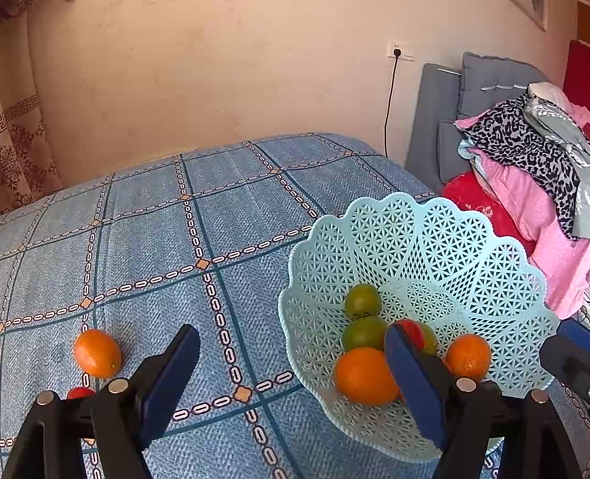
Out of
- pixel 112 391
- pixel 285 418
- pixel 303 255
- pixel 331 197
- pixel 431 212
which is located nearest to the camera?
pixel 112 391

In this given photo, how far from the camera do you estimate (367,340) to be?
0.17 meters

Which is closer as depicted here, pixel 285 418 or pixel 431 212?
pixel 285 418

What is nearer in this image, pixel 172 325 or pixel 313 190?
pixel 172 325

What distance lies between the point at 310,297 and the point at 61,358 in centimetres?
22.6

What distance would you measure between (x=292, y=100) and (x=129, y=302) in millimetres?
1081

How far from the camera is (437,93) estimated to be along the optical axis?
120.4cm

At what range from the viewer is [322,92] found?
110.7 centimetres

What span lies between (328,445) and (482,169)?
138.0 centimetres

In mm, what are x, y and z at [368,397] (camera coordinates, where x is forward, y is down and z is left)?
(142, 91, -43)

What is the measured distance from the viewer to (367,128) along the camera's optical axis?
130.8 cm

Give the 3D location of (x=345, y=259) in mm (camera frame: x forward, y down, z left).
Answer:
(238, 17, -43)

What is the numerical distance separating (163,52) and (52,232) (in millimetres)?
824

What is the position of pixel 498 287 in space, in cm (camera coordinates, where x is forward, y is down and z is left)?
(20.3, 4.0, -18.3)

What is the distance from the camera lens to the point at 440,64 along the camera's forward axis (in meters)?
1.19

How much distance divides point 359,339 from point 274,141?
15.50 inches

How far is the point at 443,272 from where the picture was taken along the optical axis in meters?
0.24

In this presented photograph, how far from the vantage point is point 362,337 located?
17.6cm

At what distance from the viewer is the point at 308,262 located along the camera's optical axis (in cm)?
21.2

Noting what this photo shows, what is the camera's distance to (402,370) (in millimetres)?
92

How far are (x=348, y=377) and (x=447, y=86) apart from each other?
1.57 meters

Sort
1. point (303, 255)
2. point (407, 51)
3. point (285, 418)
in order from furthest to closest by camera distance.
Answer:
point (407, 51) > point (303, 255) > point (285, 418)
